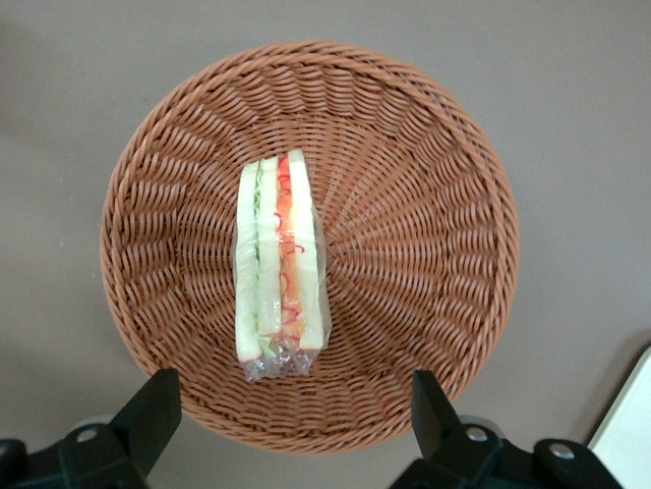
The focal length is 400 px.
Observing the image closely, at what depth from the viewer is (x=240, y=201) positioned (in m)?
0.265

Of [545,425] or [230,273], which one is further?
[545,425]

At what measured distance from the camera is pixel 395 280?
315mm

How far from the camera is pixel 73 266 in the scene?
330mm

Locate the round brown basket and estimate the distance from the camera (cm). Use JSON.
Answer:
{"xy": [428, 153], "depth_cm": 29.0}

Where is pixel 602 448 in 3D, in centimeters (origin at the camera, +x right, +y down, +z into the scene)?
(24.7, 17.9, 35.4)

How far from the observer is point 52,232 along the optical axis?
325 mm

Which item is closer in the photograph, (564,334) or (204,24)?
(204,24)

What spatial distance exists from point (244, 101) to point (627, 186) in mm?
310

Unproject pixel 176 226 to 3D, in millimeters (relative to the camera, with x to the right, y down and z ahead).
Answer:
(-121, -18, 313)

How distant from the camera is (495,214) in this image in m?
0.265

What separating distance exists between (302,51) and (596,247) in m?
0.281

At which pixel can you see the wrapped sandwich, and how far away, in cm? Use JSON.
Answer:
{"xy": [281, 264], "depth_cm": 23.1}

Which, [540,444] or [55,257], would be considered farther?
[55,257]

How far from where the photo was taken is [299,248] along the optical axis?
238mm

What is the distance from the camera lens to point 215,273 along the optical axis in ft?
1.041

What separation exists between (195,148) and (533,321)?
310mm

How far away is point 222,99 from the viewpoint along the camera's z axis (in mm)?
269

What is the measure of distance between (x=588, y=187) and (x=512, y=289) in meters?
0.124
